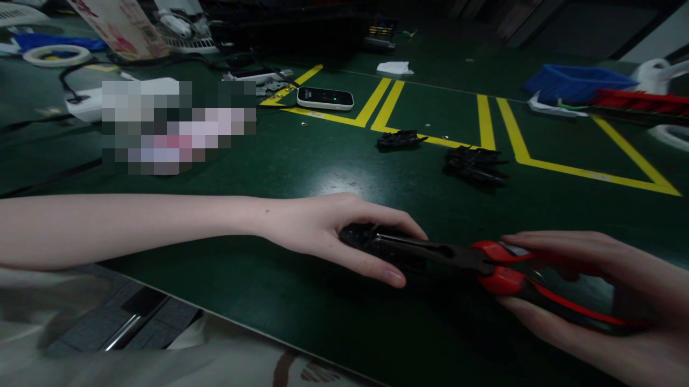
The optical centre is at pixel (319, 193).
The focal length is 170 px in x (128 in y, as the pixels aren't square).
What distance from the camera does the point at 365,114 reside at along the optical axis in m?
0.31

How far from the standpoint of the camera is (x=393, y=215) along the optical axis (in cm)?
12.3

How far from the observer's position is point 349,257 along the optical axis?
112mm

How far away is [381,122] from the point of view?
295 millimetres

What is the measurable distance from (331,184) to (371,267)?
0.413ft

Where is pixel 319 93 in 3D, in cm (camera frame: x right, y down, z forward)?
(0.0, -23.4, 30.4)

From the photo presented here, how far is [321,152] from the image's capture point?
24.1 cm

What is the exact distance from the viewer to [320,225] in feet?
0.40

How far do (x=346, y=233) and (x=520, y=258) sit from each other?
0.11 meters

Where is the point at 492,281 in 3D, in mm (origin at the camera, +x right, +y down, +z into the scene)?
(101, 69, 101)

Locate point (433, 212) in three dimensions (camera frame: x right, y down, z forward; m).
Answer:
(0.124, 0.028, 0.188)

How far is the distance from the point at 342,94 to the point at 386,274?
0.37m

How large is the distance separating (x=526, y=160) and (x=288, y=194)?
0.35 meters

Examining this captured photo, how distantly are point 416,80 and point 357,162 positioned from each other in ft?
1.34

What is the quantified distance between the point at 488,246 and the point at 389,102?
36.4cm

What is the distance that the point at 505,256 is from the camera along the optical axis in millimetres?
107

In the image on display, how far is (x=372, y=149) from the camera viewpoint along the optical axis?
0.25 metres

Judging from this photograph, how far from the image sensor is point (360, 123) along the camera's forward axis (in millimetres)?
289
